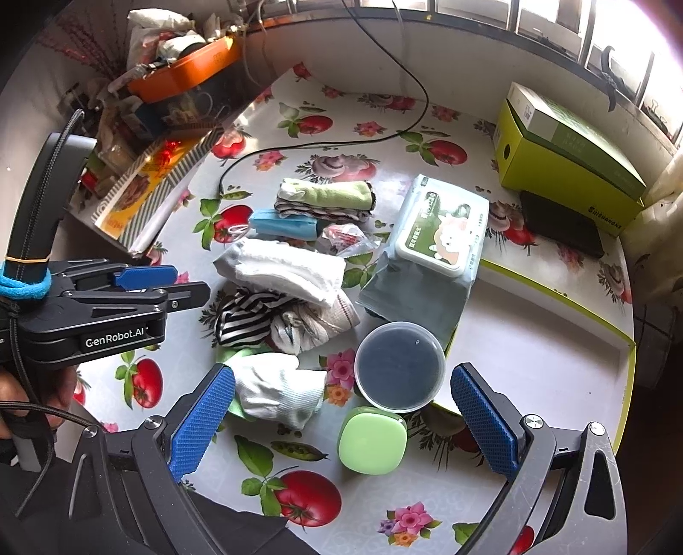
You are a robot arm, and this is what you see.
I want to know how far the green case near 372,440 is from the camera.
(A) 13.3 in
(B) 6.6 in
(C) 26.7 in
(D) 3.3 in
B
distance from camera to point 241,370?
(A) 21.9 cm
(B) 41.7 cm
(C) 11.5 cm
A
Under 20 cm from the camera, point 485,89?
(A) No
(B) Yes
A
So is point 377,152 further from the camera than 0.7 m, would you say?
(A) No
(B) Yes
A
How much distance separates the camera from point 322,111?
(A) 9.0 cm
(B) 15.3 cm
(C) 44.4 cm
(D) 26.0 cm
C
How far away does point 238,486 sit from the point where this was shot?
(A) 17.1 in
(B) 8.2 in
B
